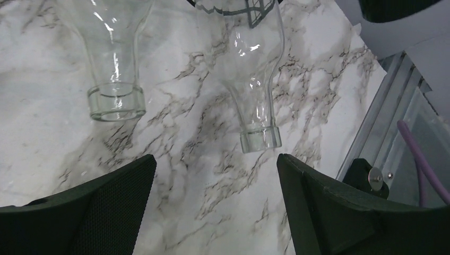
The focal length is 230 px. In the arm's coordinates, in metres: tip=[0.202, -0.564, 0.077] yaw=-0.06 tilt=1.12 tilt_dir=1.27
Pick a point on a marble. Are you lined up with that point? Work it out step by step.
Marble: pixel (216, 211)
Where the gripper would land, going straight down: (190, 163)
Gap right in the image ≈ 0.025 m
Gap up in the image ≈ -0.041 m
Image right, in the arm's axes = (cos(yaw), sin(yaw)) = (cos(-0.06), sin(-0.06)) = (0.998, -0.060)
Image up, in the arm's axes = (-sin(yaw), cos(yaw)) = (0.060, 0.998)
Move = gap right * image right + gap up * image up = 0.025 * (0.998, -0.060) + (-0.041) * (0.060, 0.998) = (0.022, -0.042) m
Goal = tip + move = (0.202, -0.564) + (0.022, -0.042) = (0.224, -0.606) m
Distance to move = sqrt(0.022^2 + (-0.042)^2) = 0.047 m
Lined up (within 0.02 m)? 0.047 >= 0.02, so no
